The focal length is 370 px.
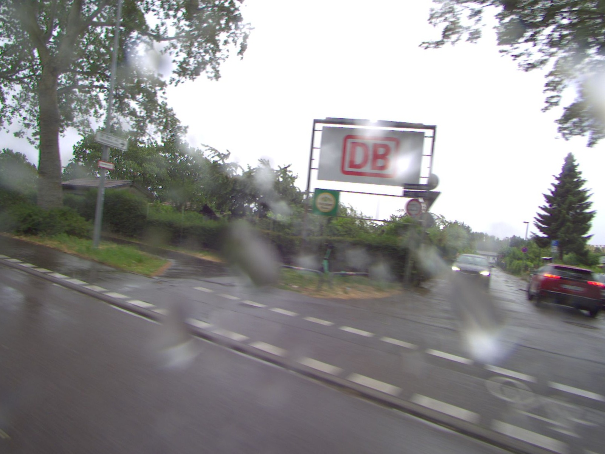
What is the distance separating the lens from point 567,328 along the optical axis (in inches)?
341

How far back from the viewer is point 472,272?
18377mm

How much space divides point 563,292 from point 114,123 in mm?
22617

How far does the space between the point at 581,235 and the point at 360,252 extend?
85.9ft

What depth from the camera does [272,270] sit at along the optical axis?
11783 mm

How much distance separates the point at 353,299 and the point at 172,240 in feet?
40.8

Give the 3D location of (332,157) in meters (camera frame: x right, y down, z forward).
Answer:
(1.14, -2.59, 14.54)

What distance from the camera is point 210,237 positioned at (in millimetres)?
16681

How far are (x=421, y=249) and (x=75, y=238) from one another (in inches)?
479

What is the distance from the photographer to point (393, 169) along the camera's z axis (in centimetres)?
1426

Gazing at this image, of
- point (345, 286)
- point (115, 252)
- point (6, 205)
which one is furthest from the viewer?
point (6, 205)

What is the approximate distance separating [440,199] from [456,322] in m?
5.92

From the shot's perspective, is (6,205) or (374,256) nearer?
(374,256)

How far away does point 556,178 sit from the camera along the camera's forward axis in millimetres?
33183

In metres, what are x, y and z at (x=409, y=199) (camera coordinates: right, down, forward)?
(3.52, -0.88, 12.54)

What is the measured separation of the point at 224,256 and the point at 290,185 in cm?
1412

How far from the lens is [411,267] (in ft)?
41.8

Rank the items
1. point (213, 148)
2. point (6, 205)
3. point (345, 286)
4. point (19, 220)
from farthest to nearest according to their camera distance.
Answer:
point (213, 148), point (6, 205), point (19, 220), point (345, 286)

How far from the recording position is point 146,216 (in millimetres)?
18913

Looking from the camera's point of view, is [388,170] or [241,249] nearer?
[388,170]

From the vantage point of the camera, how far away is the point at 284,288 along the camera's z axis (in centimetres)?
873

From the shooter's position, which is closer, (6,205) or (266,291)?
(266,291)

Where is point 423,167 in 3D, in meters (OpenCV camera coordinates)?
(4.46, -2.10, 14.10)
